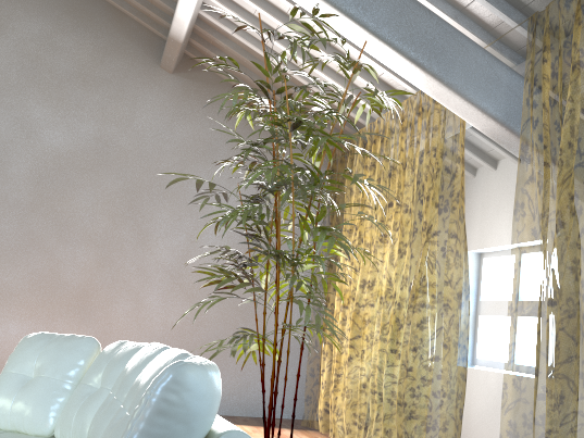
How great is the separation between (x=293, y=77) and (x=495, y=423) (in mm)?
3395

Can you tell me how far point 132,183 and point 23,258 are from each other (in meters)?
1.18

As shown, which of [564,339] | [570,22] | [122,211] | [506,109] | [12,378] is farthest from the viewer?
[564,339]

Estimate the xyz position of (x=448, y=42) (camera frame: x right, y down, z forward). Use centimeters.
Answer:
(84, -95, 514)

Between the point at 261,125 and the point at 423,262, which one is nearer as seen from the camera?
the point at 261,125

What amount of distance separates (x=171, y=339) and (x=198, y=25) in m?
2.92

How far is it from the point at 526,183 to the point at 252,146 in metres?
7.79

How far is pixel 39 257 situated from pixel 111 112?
1491 millimetres

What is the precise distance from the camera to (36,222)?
9029mm

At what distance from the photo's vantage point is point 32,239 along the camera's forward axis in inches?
355

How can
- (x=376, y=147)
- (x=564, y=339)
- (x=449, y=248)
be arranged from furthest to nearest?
1. (x=376, y=147)
2. (x=449, y=248)
3. (x=564, y=339)

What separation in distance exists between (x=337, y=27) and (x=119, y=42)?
451 cm

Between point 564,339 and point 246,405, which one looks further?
point 564,339

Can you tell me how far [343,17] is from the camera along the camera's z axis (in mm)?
5107

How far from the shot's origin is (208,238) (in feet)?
30.6

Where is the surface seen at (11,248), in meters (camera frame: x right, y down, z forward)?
(-2.51, 0.27, 8.96)

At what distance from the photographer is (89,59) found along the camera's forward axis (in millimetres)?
9256

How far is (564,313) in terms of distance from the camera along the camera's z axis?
14.6 m

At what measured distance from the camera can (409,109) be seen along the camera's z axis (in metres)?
12.8

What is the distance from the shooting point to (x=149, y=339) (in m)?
9.13

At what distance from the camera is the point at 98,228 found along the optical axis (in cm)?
913

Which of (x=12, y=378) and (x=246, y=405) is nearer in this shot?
(x=12, y=378)

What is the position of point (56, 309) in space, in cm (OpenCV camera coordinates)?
(-213, 82, 900)
